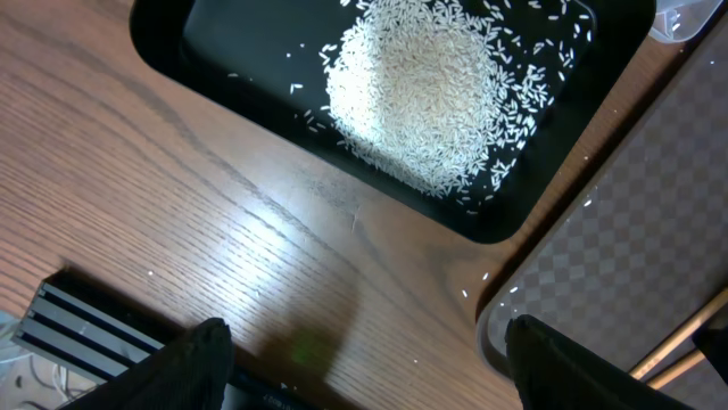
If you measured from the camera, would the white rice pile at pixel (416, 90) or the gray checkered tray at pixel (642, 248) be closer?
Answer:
white rice pile
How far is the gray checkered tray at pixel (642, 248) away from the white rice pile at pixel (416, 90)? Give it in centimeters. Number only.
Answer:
22.4
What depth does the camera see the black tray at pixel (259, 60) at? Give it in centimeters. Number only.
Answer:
25.2
